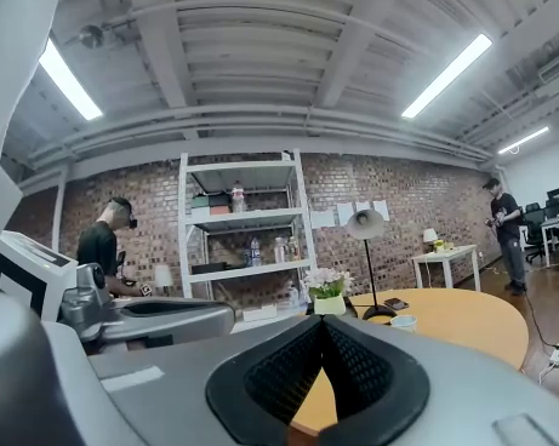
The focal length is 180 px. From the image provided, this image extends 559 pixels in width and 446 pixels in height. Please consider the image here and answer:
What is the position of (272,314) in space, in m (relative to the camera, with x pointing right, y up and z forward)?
(-0.076, -0.702, 1.336)

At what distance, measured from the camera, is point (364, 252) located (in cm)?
202.8

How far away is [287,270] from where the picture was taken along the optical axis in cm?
192.0

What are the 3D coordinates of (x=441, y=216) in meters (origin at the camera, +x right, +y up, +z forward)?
(2.667, 0.120, 2.264)

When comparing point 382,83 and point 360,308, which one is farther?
point 382,83

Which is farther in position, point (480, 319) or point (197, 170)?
point (197, 170)

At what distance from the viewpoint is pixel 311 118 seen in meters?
1.965

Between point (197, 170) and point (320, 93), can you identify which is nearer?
point (197, 170)

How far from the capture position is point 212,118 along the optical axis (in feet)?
5.939

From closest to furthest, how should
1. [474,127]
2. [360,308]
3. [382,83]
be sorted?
[360,308]
[382,83]
[474,127]

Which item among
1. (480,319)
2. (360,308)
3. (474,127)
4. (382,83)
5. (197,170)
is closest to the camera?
(480,319)

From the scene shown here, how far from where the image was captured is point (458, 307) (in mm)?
449

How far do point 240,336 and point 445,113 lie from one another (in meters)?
3.139

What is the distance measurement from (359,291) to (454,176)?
3.109 m

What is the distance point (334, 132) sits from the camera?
206.0cm

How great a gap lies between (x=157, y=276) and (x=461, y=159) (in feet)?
17.852

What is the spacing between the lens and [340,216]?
210.2cm

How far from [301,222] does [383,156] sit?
66.20 inches

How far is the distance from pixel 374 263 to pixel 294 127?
6.296 feet

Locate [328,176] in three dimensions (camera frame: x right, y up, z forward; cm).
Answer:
(59.7, 59.7, 219.9)

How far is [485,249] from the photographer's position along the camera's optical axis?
2.253 metres

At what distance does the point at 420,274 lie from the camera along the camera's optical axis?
1.947 m

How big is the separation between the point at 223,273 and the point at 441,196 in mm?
3452
